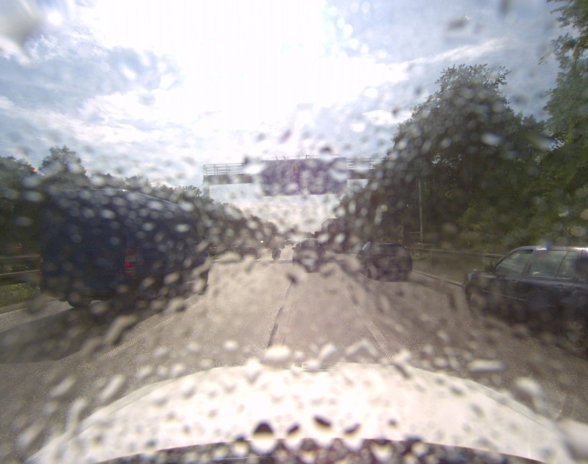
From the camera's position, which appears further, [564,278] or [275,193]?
[275,193]

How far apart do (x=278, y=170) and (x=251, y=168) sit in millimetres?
2877

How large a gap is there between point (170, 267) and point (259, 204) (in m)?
22.6

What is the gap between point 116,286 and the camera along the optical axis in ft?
21.8

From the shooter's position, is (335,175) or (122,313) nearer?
(122,313)

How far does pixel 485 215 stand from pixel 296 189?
15.7m

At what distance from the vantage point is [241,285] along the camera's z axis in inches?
462

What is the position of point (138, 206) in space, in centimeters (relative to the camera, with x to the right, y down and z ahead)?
(-340, -55, 748)

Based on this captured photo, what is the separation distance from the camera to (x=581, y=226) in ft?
48.0

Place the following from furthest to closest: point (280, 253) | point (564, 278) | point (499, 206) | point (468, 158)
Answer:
point (468, 158), point (499, 206), point (280, 253), point (564, 278)

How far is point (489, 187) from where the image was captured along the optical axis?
27269 millimetres

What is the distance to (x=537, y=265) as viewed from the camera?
490cm

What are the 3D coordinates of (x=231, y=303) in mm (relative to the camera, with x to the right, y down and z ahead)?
(-1490, 1692, 8024)

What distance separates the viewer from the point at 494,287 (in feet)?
19.2

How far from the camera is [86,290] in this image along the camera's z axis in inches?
261

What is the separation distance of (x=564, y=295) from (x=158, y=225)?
7.97 m

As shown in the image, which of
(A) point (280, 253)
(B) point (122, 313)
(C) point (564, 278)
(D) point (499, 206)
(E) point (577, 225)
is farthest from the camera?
(D) point (499, 206)

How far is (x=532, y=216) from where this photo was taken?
19.4 metres

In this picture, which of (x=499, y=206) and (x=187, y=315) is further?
(x=499, y=206)

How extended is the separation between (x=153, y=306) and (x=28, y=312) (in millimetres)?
2662

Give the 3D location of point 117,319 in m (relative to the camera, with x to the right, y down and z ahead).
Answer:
(-3.45, 1.69, 6.65)

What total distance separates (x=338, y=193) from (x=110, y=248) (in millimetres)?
25846

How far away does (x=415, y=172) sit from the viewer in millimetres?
30714
